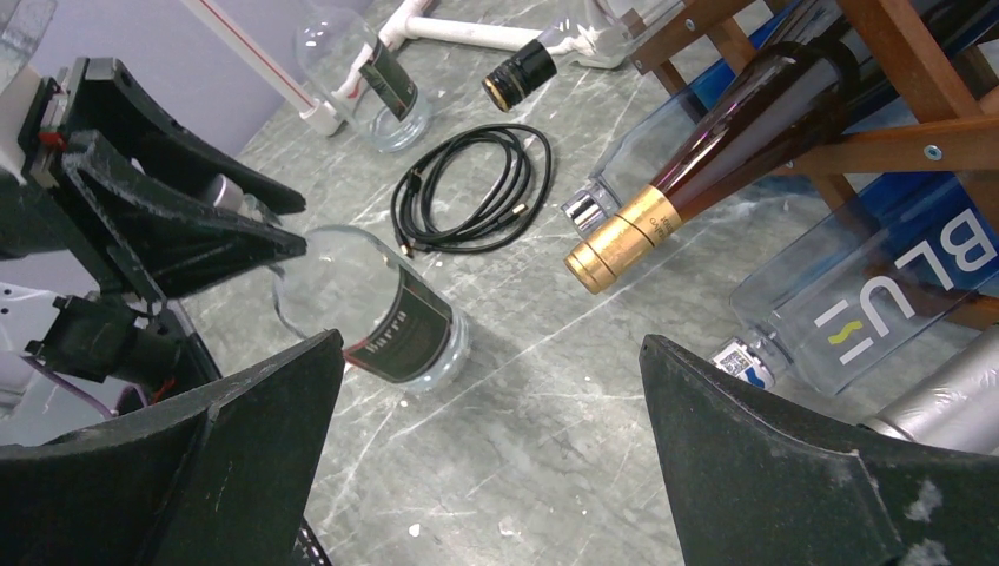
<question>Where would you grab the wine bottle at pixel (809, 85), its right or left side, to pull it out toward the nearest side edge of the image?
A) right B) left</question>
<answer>A) right</answer>
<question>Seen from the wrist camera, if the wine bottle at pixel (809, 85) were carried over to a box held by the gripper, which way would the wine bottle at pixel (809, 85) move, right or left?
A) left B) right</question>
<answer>A) left</answer>
